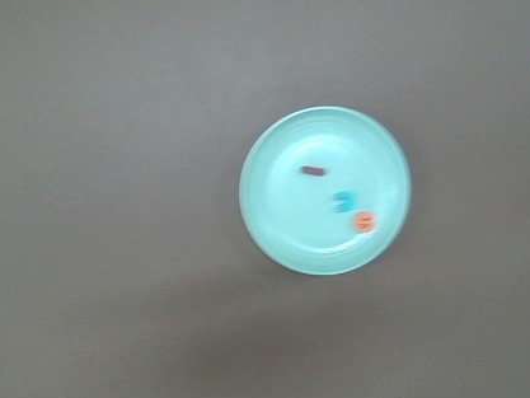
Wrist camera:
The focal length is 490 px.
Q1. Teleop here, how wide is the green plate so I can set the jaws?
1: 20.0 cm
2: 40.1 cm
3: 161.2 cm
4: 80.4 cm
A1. 1

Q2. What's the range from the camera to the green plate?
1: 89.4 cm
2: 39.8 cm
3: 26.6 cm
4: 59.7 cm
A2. 4

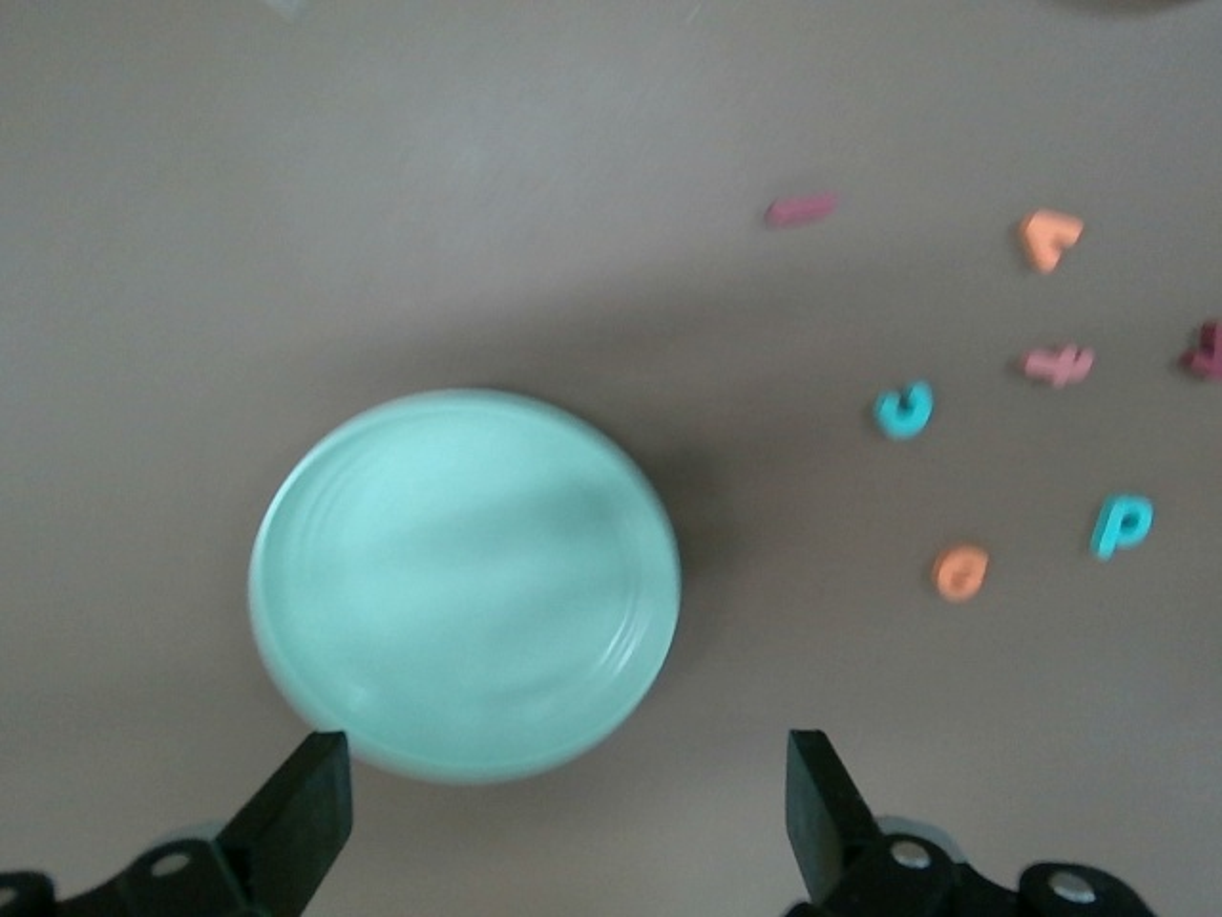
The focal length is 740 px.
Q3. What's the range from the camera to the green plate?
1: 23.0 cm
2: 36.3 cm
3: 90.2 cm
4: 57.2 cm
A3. 2

